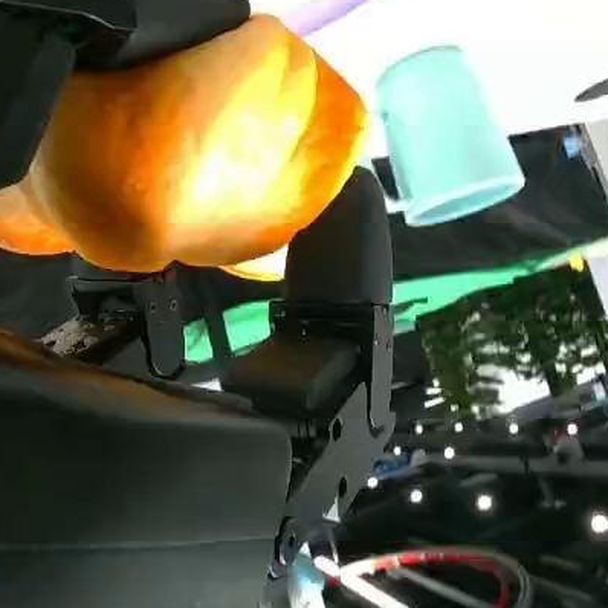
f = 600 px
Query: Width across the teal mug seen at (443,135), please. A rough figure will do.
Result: 7 centimeters.
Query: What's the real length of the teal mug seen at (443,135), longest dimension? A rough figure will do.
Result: 11 centimeters.
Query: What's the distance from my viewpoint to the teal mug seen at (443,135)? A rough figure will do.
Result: 36 centimeters.
